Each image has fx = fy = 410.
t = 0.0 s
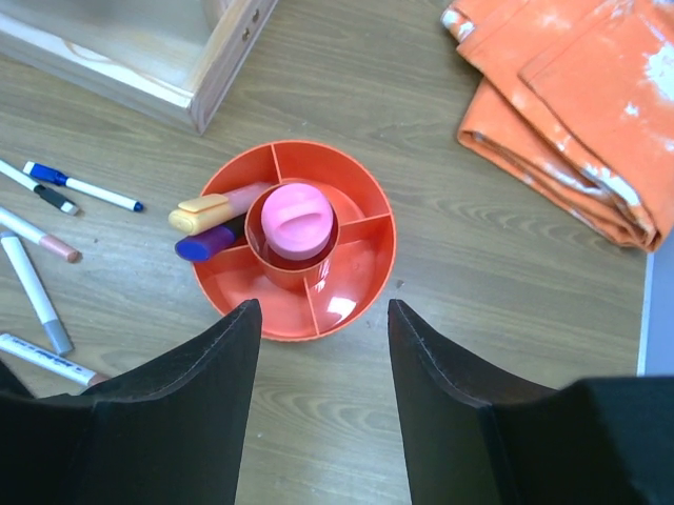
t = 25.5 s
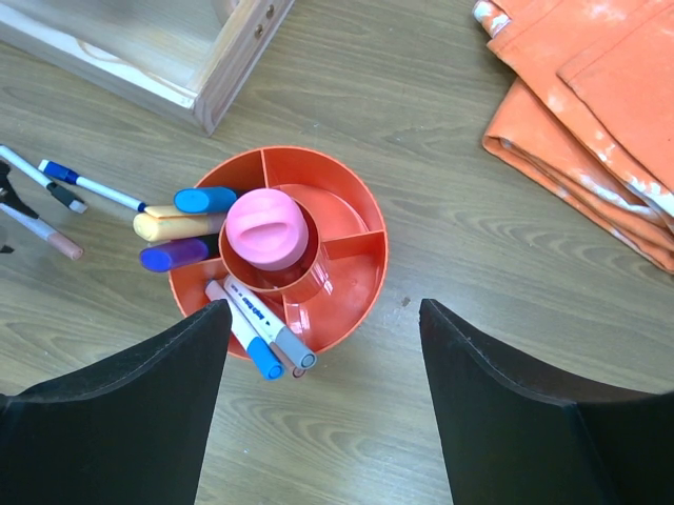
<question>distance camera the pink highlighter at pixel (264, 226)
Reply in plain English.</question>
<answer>The distance between the camera and the pink highlighter at pixel (264, 226) comes out to 21.3 cm.</answer>
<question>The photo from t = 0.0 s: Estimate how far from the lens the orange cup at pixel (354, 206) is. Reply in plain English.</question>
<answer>The orange cup at pixel (354, 206) lies at roughly 37.6 cm from the camera.</answer>
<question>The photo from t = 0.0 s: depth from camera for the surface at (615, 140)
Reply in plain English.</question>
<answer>Seen from the camera, the surface at (615, 140) lies at a depth of 39.9 cm.</answer>
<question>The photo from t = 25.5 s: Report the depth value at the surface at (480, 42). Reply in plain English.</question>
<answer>The surface at (480, 42) is at a depth of 41.0 cm.</answer>
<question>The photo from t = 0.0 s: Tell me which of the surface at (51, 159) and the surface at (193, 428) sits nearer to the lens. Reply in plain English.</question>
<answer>Weighing the surface at (51, 159) against the surface at (193, 428) for camera distance, the nearer is the surface at (193, 428).</answer>
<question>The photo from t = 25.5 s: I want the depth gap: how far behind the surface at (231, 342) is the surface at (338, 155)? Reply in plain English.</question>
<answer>From the camera, the surface at (338, 155) is more distant than the surface at (231, 342) by 11.3 cm.</answer>
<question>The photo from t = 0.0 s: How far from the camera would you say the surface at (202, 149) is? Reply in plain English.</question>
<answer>The surface at (202, 149) sits 40.6 cm from the camera.</answer>
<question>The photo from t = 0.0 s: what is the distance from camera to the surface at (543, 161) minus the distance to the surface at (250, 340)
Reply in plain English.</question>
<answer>Seen from the camera, the surface at (543, 161) lies further off than the surface at (250, 340) by about 27.4 cm.</answer>
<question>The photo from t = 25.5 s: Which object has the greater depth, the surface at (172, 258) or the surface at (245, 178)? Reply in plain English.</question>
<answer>Comparing how far the surface at (172, 258) and the surface at (245, 178) are from the camera, the farther is the surface at (245, 178).</answer>
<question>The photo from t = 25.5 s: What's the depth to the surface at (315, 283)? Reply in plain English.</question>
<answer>Relative to the camera, the surface at (315, 283) sits at a depth of 29.3 cm.</answer>
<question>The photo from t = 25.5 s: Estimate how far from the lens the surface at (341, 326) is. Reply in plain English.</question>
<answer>By my estimate, the surface at (341, 326) is 31.9 cm from the camera.</answer>
